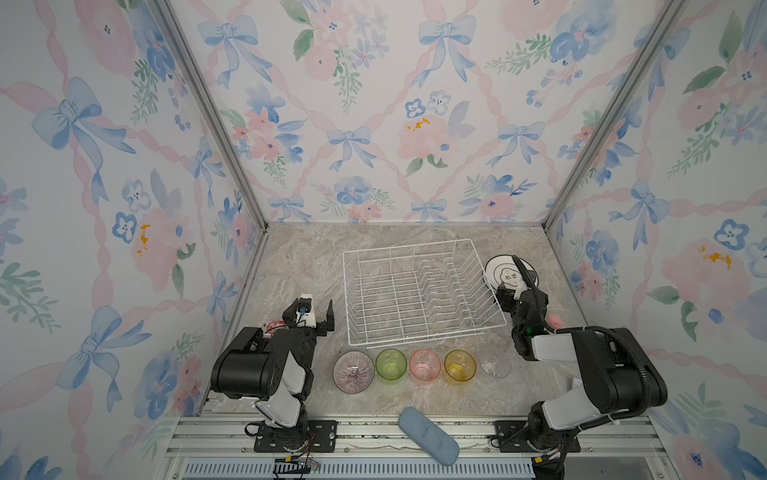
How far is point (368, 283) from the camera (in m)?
1.050
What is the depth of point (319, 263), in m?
1.106
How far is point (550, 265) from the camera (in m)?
1.108
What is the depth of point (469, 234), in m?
1.204
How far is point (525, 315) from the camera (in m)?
0.745
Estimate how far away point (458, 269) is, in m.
1.099
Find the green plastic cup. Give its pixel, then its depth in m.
(391, 363), 0.863 m
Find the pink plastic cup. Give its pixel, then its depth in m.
(425, 365), 0.863 m
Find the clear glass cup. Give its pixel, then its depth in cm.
(492, 366), 86.6 cm
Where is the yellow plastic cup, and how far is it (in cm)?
(460, 365), 85.8 cm
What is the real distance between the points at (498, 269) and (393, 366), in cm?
50.2
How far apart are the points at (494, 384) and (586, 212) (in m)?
0.676
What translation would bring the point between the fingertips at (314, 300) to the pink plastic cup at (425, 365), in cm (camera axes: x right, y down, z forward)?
32.7, 18.5, -2.5
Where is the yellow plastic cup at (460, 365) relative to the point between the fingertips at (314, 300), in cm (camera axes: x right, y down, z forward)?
42.7, 18.4, -3.0
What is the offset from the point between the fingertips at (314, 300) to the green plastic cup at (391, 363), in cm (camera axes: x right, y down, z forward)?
22.9, 18.0, -2.5
